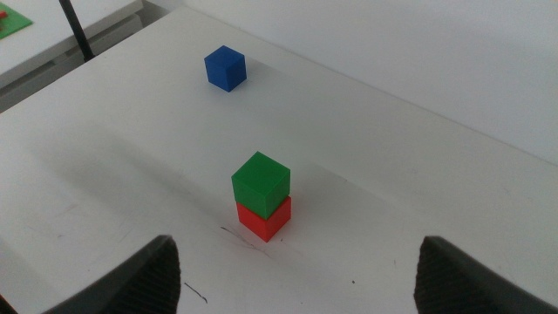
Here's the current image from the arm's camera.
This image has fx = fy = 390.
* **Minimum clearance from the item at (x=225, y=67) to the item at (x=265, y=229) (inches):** 10.2 inches
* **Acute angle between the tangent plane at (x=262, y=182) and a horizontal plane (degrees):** 3 degrees
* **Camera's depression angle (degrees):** 50 degrees
